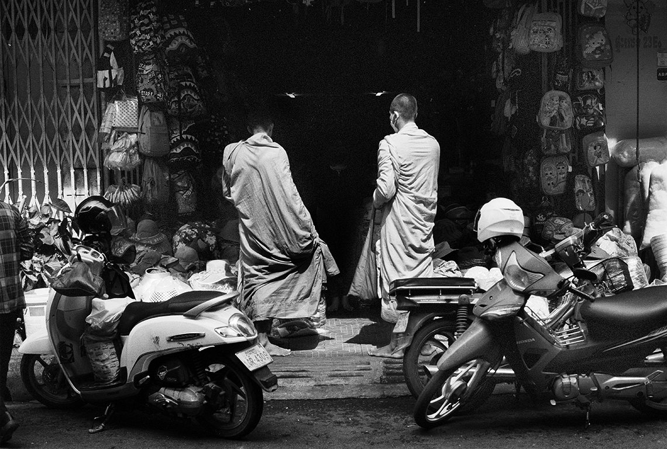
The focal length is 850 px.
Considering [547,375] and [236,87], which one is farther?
[236,87]

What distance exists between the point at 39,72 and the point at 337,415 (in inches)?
180

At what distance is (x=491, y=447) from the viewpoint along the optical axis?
475cm

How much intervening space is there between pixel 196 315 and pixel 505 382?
1.87m

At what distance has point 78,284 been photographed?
4914 millimetres

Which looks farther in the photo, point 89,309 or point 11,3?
point 11,3

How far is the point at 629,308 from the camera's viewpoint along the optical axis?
486cm

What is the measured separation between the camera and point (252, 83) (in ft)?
30.9

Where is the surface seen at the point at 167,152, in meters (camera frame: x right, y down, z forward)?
(-1.57, -0.68, 8.00)

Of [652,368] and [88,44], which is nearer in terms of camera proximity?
[652,368]

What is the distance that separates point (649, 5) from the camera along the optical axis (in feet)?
26.2

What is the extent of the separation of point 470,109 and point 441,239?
196cm

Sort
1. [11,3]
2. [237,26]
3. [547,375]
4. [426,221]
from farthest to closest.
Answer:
1. [237,26]
2. [11,3]
3. [426,221]
4. [547,375]

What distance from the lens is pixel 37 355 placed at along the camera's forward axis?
5617mm

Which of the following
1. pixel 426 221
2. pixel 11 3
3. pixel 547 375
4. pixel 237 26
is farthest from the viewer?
pixel 237 26

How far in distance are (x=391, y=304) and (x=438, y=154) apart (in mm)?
1250

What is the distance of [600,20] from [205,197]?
417 cm

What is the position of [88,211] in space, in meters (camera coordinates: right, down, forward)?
(-1.49, -0.08, 5.15)

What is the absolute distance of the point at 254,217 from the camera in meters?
6.69

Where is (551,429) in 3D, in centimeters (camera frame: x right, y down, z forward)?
(130, 123, 505)

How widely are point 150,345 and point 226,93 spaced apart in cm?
445

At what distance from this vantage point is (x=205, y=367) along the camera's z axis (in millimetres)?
4918

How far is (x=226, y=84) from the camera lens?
29.2 feet
